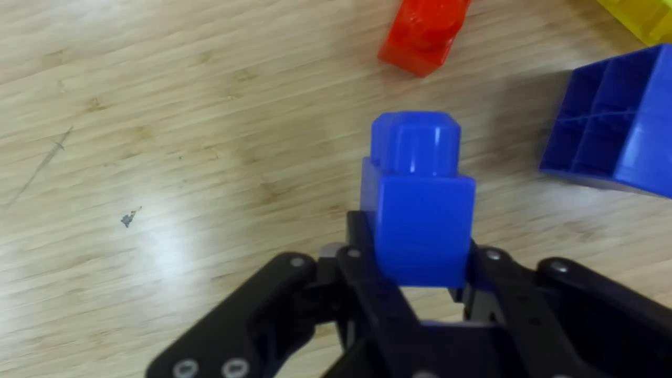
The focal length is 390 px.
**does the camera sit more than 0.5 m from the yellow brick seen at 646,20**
no

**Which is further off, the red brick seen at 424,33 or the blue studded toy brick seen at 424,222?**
the red brick

